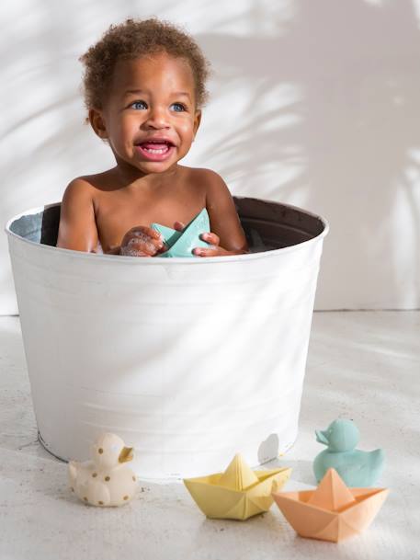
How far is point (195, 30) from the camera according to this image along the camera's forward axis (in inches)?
82.0

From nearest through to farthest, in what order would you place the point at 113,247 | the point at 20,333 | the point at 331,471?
the point at 331,471 < the point at 113,247 < the point at 20,333

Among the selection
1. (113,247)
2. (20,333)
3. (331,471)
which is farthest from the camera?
(20,333)

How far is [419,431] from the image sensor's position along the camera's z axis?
1.56 metres

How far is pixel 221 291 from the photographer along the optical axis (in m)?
1.31

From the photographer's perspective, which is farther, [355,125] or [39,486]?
[355,125]

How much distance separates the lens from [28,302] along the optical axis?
1421 mm

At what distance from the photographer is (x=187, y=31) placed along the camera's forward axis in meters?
2.06

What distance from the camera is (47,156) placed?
6.94 ft

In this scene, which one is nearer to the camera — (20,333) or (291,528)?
(291,528)

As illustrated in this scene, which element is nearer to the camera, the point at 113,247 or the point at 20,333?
the point at 113,247

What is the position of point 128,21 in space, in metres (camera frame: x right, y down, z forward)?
(-0.13, -0.42, 1.60)

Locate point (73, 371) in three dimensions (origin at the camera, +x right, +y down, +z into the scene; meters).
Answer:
(-0.19, 0.13, 1.37)

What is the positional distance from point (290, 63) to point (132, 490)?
1124mm

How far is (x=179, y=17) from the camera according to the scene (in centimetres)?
208

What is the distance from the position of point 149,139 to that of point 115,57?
0.47ft

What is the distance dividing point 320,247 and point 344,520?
1.38ft

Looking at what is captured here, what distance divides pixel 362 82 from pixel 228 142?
0.32 meters

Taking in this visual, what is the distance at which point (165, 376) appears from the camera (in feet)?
4.37

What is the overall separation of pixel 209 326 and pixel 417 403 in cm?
52

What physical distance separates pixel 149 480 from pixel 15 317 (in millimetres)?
892

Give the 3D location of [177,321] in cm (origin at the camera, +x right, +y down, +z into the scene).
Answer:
(-4, 5, 131)

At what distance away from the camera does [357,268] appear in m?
2.24
